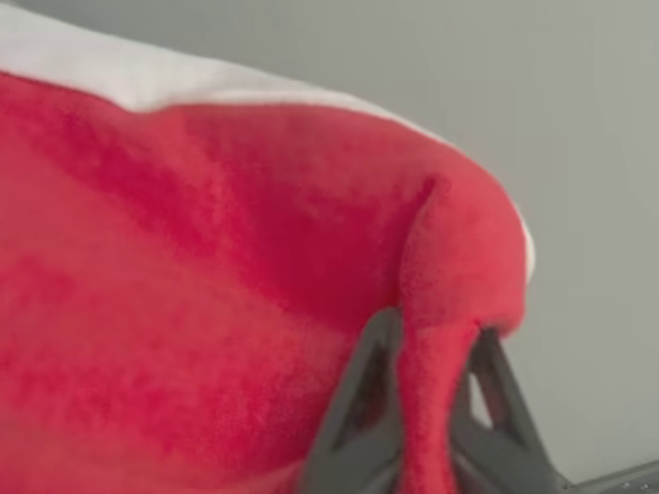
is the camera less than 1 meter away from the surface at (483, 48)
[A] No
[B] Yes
B
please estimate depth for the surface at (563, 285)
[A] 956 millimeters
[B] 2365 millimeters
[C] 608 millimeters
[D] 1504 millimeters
C
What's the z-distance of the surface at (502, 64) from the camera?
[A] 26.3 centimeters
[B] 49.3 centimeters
B
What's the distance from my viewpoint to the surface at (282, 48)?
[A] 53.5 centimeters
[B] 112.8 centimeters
A
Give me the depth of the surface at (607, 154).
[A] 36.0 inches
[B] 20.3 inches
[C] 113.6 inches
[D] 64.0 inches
B
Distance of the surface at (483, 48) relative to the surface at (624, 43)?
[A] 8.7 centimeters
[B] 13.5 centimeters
A
